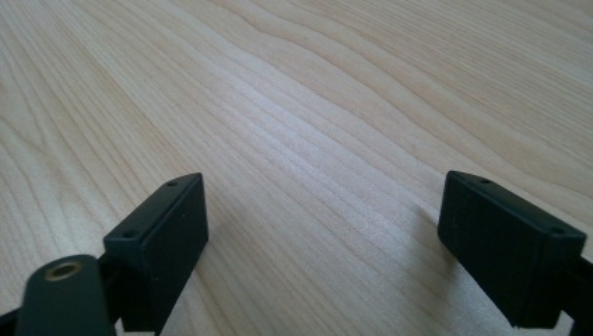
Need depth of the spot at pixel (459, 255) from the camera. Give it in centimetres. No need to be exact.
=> About 8 centimetres
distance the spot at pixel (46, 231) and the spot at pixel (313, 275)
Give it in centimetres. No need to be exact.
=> About 9 centimetres
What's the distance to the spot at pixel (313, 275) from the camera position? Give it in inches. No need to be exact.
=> About 4 inches
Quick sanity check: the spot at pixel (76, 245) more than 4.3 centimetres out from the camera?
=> Yep
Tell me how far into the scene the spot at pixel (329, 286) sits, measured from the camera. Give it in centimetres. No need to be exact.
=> About 9 centimetres
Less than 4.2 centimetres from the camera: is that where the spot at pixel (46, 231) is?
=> Nope
